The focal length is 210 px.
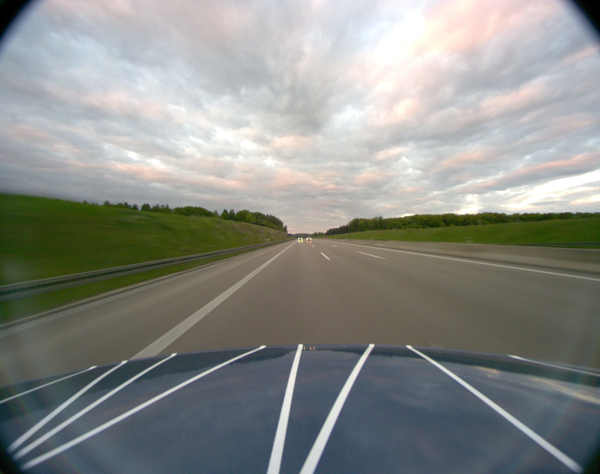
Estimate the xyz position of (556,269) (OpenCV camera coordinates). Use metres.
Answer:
(10.10, 1.18, 8.35)

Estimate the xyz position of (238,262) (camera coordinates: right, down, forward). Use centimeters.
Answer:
(-435, 160, 1460)

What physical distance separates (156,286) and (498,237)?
46830 mm

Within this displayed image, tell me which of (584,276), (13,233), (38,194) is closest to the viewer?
(584,276)

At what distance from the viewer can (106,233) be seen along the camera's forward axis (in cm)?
1206

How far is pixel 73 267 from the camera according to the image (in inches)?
320

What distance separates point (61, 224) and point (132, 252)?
311 centimetres

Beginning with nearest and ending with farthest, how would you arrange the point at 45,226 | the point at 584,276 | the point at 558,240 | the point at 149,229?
the point at 584,276, the point at 45,226, the point at 149,229, the point at 558,240

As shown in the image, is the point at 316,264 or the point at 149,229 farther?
the point at 149,229

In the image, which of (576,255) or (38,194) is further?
(38,194)

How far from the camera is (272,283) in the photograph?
764 centimetres

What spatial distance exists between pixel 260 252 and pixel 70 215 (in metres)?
15.0

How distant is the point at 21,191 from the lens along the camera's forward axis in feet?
35.4

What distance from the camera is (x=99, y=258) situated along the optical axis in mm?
9892

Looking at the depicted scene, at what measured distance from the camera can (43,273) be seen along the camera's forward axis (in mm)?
7230

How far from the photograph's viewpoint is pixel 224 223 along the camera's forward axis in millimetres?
37502

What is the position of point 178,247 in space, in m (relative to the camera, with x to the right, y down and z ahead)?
(-9.54, 0.65, 16.41)

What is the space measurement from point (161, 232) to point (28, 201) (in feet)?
22.5

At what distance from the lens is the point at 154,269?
7.85m

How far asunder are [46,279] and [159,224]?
458 inches

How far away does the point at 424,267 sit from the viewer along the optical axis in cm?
1039

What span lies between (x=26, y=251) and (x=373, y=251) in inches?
859

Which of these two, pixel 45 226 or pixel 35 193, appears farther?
pixel 35 193
